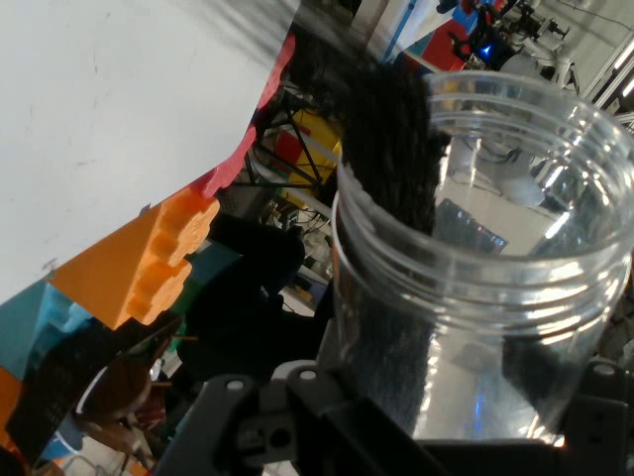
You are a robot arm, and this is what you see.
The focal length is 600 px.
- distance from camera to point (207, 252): 1.764 m
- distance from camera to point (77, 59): 0.343 m
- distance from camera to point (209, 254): 1.763 m
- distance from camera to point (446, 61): 2.585 m
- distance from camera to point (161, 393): 1.380 m
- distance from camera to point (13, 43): 0.290 m
